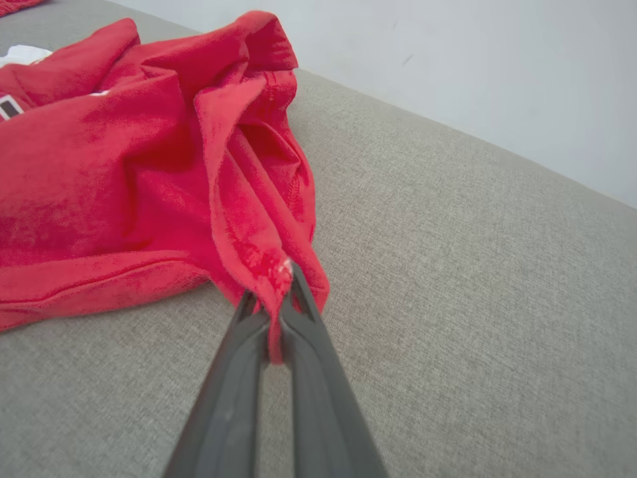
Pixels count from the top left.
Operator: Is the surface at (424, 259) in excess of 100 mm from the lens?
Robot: Yes
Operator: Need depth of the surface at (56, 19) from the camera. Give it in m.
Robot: 0.327 m
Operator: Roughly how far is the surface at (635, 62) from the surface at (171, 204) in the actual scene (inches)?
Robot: 20.1 in
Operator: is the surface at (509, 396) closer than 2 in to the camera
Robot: No
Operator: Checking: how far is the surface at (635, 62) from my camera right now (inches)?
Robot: 15.0 in
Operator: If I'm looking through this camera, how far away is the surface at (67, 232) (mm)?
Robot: 133 mm
